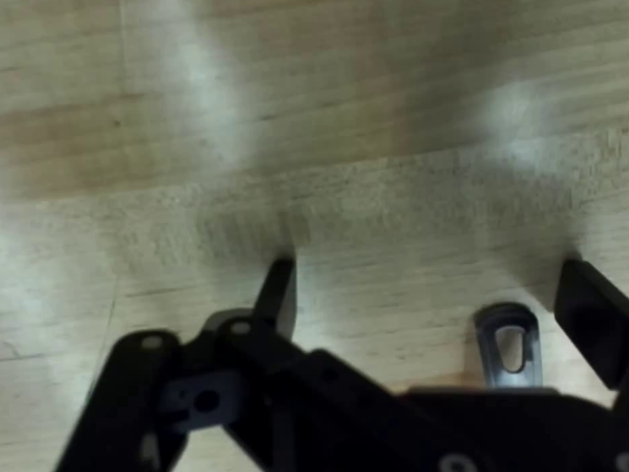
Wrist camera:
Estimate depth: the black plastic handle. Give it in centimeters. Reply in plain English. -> From the viewpoint of this photo, the black plastic handle is 16.0 centimetres away.
